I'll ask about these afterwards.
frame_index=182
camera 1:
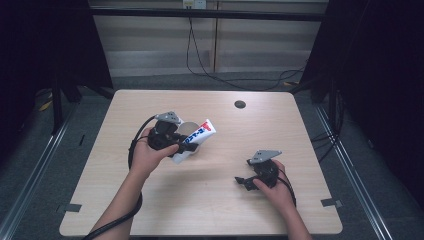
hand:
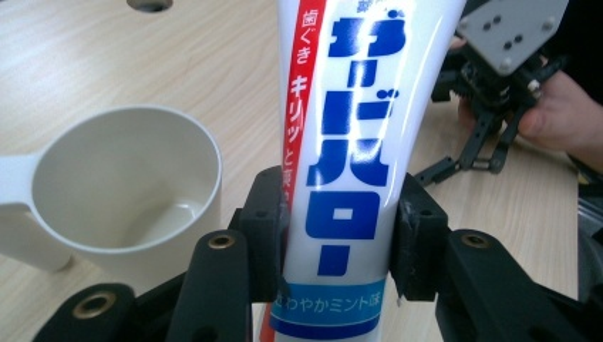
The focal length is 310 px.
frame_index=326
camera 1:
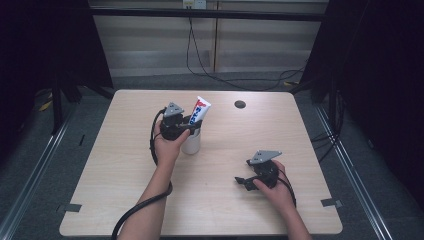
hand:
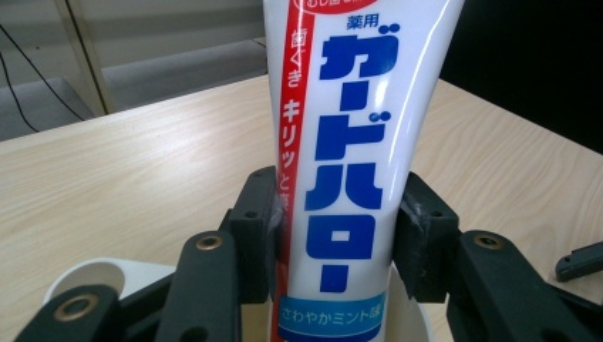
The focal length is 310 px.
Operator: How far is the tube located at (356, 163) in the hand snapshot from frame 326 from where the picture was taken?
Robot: 3.0 in
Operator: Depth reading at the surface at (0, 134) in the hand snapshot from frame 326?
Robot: 42.7 in
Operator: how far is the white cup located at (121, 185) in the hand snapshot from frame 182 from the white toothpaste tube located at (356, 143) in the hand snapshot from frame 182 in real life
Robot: 6.3 in
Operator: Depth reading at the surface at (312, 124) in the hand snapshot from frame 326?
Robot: 3.0 in
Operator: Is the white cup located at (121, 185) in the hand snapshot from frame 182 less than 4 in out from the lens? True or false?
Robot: False
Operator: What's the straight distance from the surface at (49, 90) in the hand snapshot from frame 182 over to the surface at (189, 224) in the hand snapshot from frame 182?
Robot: 9.2 in
